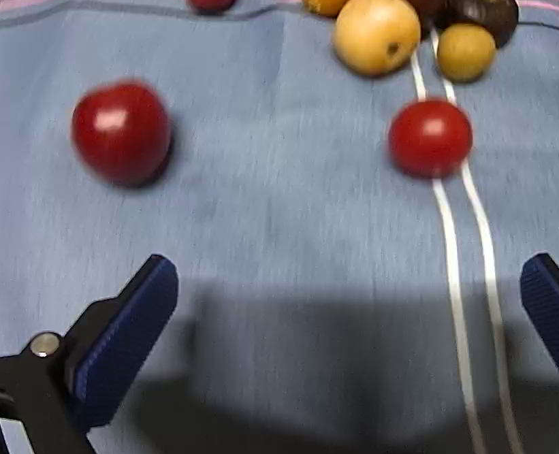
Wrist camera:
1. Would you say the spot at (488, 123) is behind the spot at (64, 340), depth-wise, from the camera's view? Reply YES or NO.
YES
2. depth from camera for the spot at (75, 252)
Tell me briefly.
Somewhere near 6.2 inches.
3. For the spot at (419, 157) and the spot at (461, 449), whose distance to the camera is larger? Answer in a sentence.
The spot at (419, 157), it's more distant.
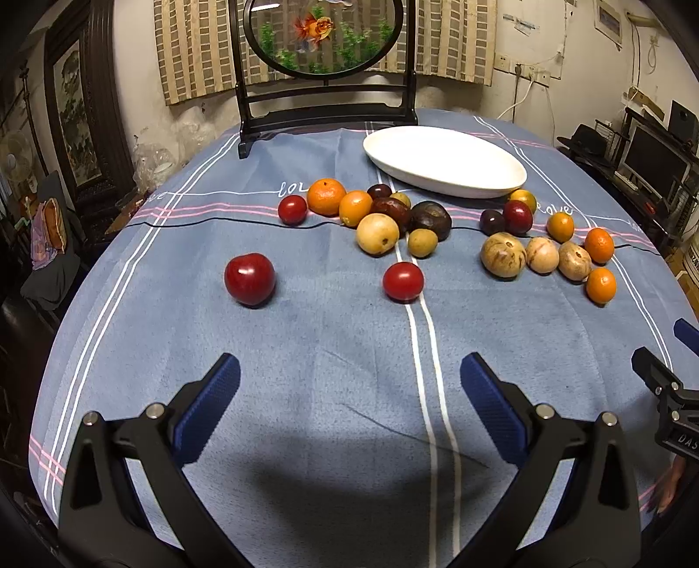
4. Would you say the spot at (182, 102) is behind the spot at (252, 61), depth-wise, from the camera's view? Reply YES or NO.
YES
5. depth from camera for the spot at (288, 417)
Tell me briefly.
Somewhere near 5.8 inches.
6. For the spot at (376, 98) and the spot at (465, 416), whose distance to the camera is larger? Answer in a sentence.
The spot at (376, 98), it's more distant.
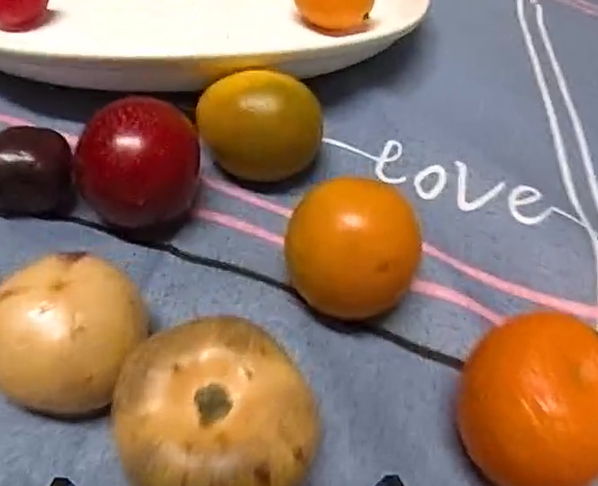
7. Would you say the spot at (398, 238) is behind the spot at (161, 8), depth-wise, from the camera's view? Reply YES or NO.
NO
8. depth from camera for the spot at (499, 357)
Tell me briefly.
Somewhere near 4.7 inches.
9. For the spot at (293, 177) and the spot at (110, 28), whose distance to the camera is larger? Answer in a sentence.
The spot at (110, 28), it's more distant.
